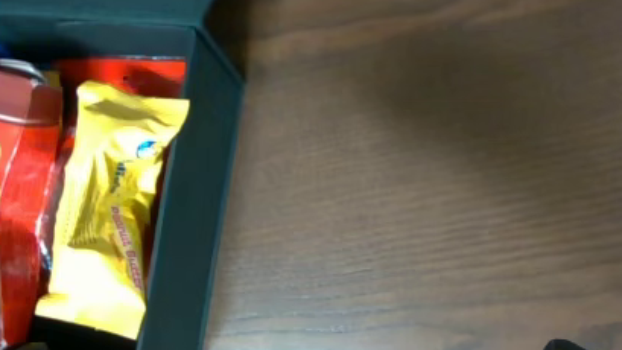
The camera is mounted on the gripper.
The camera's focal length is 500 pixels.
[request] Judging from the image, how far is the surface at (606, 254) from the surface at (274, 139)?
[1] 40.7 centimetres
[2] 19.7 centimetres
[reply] [2]
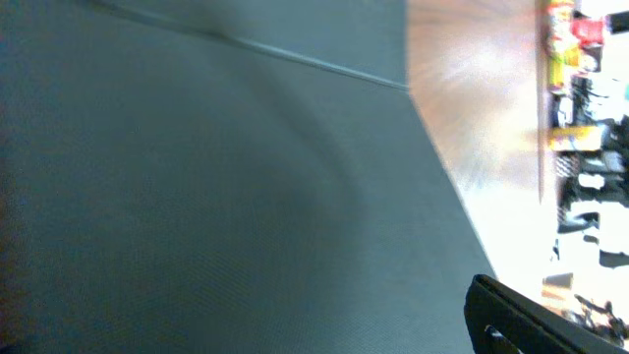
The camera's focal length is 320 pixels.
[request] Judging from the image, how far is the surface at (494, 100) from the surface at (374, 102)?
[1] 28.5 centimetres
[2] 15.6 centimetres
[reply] [1]
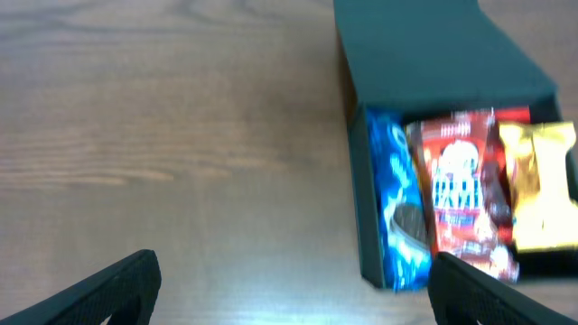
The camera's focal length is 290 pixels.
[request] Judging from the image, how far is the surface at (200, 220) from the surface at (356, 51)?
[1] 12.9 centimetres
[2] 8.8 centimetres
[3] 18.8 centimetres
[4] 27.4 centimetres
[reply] [4]
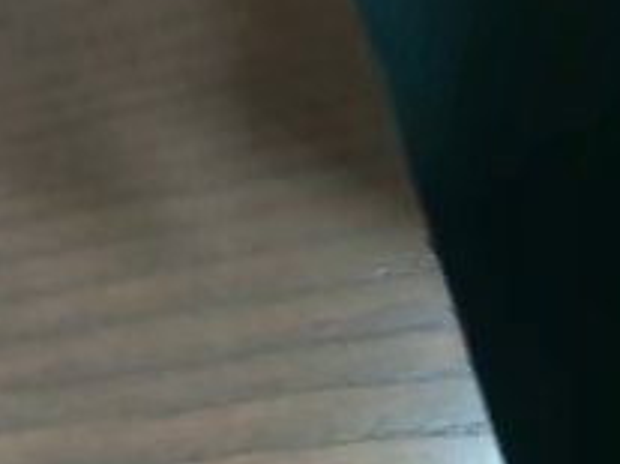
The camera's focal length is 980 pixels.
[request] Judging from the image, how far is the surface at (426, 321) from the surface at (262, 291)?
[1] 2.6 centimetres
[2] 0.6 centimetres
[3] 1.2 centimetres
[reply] [1]
